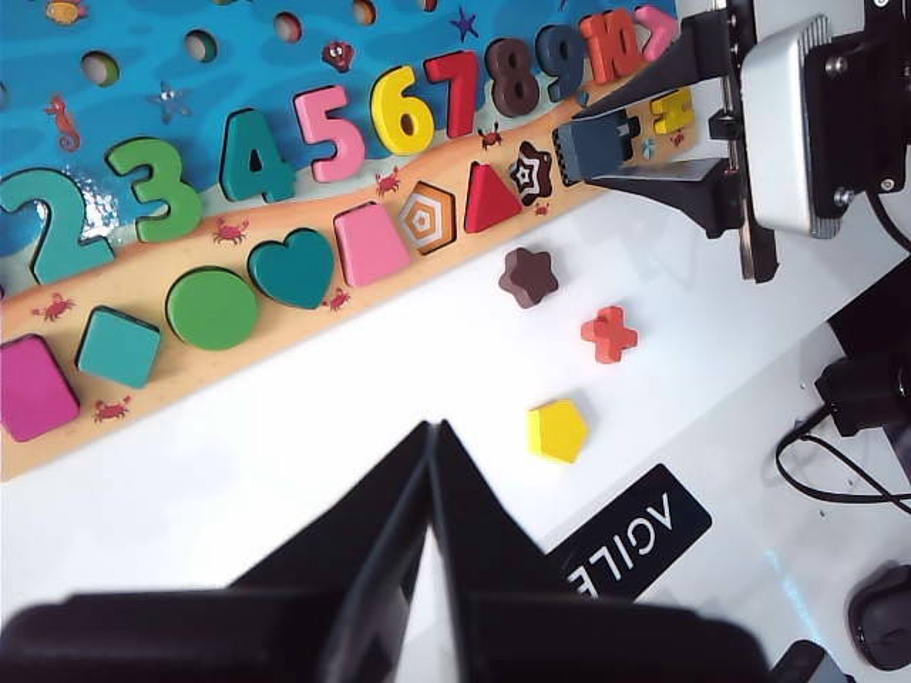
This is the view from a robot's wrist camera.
### The yellow pentagon block @ (558, 430) width (centimeters)?
3.2 centimetres

### Find the distance between the yellow pentagon block @ (558, 430) and the red triangle @ (491, 202). Report lengths in centimeters.
12.1 centimetres

